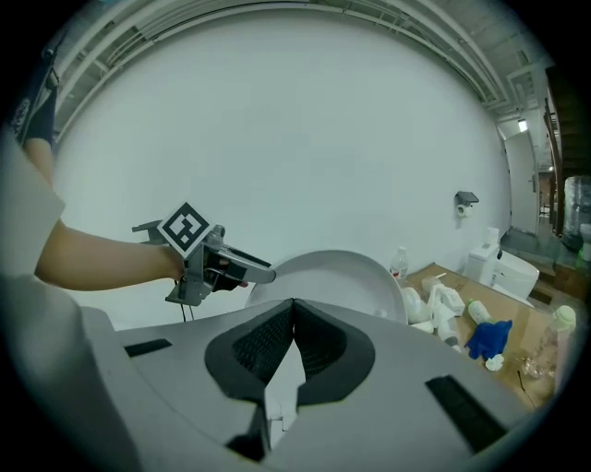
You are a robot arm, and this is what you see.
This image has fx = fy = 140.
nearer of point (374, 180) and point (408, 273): point (374, 180)
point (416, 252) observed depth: 0.612 m
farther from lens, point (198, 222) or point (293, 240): point (293, 240)
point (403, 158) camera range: 0.537 m
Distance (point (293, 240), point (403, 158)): 0.666 m
